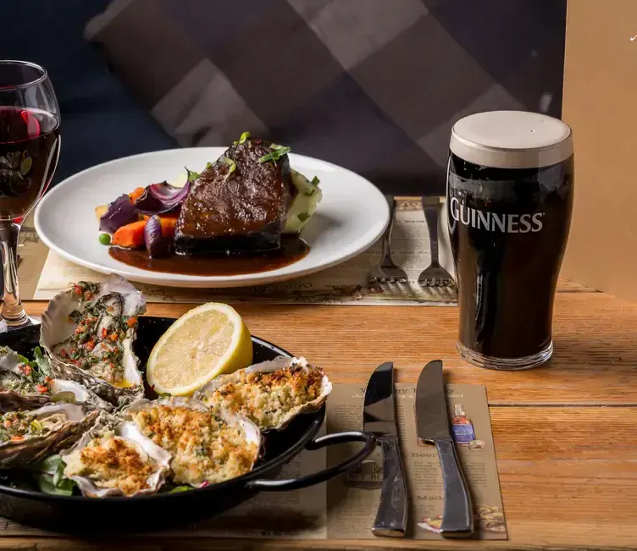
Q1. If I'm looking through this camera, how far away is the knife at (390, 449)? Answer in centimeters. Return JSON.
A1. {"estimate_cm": 78}

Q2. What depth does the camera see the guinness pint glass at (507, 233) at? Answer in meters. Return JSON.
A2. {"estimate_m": 0.82}

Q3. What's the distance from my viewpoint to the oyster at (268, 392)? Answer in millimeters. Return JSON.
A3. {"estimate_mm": 780}

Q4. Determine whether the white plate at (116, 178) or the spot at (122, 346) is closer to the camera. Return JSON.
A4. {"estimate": "spot at (122, 346)"}

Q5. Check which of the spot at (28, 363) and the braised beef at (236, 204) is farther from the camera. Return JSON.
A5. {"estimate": "braised beef at (236, 204)"}

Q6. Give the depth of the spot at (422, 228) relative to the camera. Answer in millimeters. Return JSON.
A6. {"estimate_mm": 1081}

